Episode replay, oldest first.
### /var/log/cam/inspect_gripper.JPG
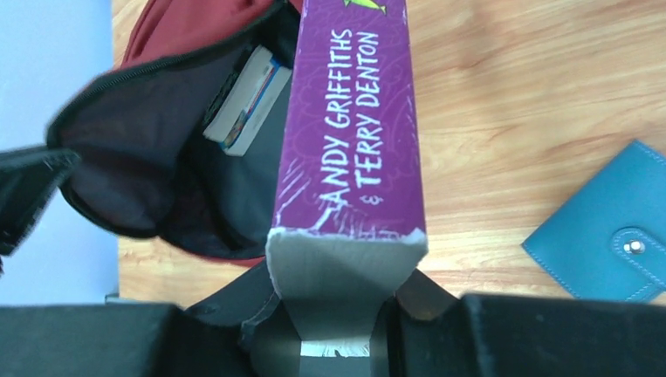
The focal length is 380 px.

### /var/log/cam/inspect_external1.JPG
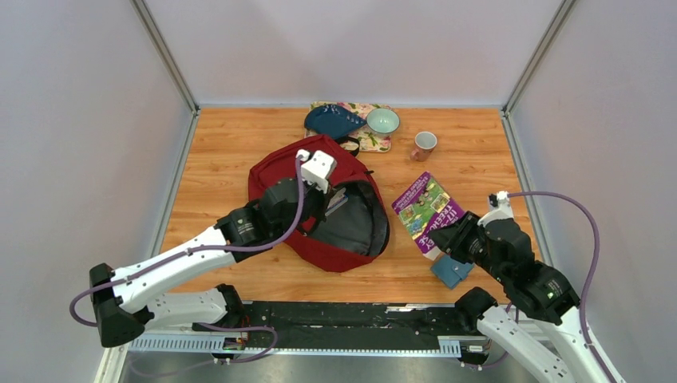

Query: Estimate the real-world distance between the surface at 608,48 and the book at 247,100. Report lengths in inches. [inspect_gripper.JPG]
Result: approximately 12.9 inches
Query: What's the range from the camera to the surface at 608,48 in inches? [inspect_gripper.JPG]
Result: approximately 10.5 inches
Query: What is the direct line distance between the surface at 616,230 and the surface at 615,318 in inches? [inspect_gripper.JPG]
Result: approximately 10.6 inches
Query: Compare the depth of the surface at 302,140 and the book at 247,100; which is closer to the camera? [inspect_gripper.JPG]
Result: the surface at 302,140
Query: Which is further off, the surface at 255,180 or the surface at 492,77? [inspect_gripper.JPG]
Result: the surface at 255,180
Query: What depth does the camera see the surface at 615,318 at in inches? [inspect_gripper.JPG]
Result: approximately 1.3 inches
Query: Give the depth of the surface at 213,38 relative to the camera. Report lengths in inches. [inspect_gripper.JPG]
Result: approximately 12.3 inches
